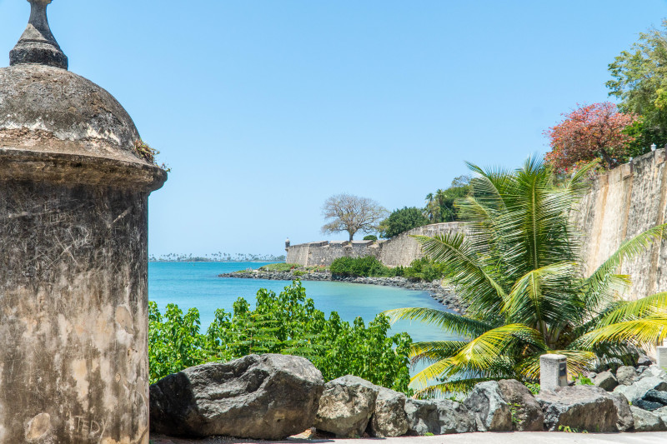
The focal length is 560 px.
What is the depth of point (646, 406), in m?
6.77
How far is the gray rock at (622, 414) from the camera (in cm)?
571.5
